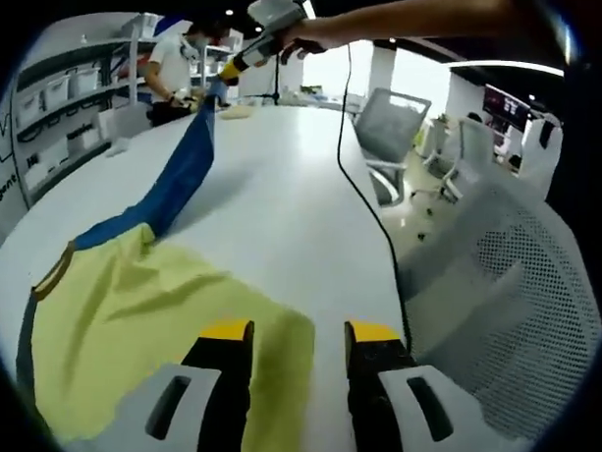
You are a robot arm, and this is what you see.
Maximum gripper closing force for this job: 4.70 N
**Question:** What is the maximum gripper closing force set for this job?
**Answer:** 4.70 N

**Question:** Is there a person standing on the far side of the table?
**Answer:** Yes, someone is standing at the far left side of the table.

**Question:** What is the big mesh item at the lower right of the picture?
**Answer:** The back of an office chair

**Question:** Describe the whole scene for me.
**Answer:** A garment with a yellow body and blue sleeves lies on a white table, and one sleeve is being lifted by a hand-held tool. Shelves with bins stand on the left, and mesh-backed office chairs are on the right. A person is in the background, and the gripper's two yellow-tipped fingers show at the bottom.

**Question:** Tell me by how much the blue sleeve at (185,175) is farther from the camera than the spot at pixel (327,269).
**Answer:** 51mm

